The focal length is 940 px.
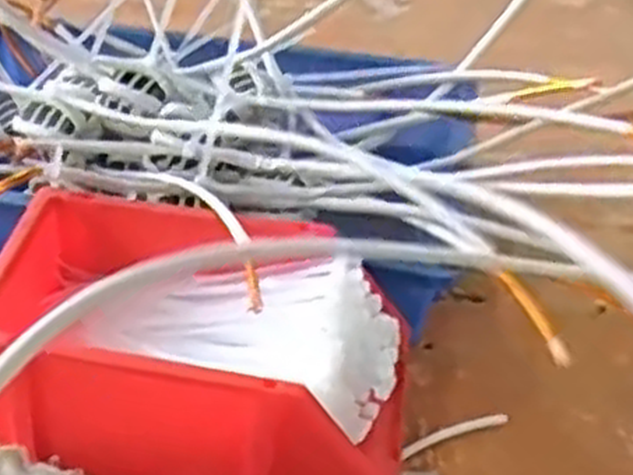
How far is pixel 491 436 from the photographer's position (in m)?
0.638

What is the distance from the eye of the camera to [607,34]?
3.927 ft

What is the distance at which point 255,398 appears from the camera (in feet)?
1.590

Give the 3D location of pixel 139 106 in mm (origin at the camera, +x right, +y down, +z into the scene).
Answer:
(-139, -102, 733)

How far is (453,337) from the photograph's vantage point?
0.712 meters

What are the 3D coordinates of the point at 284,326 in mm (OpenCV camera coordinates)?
(-21, 53, 567)

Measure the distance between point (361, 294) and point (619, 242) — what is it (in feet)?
1.152

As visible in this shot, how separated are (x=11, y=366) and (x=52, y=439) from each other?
0.221 metres

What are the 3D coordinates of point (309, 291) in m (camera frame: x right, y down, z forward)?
(-0.007, 0.033, 0.577)

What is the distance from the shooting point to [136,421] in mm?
513

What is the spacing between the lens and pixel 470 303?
0.754 m

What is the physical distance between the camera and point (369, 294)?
593 millimetres

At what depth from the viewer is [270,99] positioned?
0.763 metres

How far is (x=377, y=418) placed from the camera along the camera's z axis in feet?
1.808
